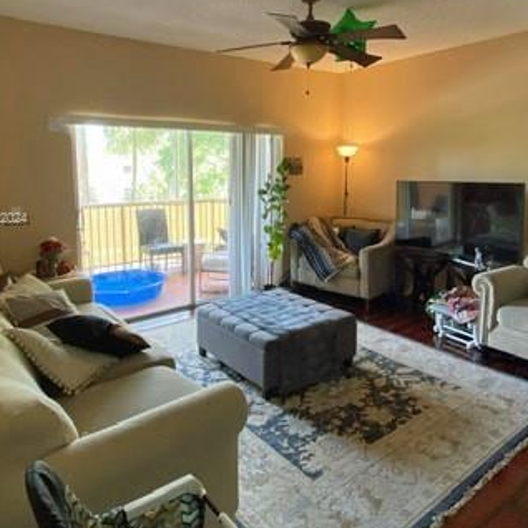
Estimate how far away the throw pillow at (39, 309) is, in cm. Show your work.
Edge pixels: (6, 314), (73, 308)
True size ≈ 36.8 cm
Apparent size = √((73 - 6)² + (314 - 308)²) = 67 px
Focal length ≈ 450 px
Distance from the camera = focal length × true size / apparent size = 450 × 36.8 / 67 = 247.2 cm
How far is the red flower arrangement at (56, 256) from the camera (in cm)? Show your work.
Edge pixels: (54, 237), (54, 279)
True size ≈ 32.8 cm
Apparent size = 279 - 237 = 42 px
Distance from the camera = focal length × true size / apparent size = 450 × 32.8 / 42 = 351.4 cm
